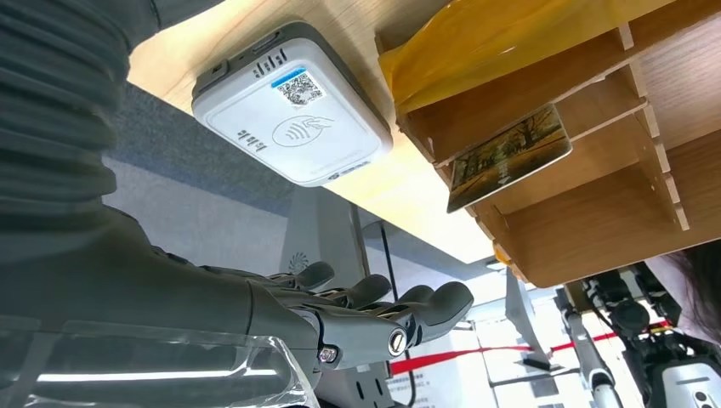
In camera coordinates, the surface at (580,317) has a depth of 1.7 metres.
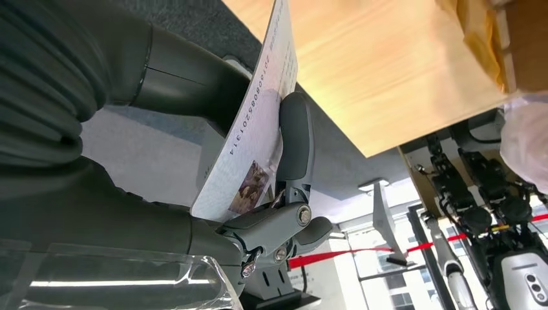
In camera coordinates, the surface at (486,137) has a depth of 0.9 metres.
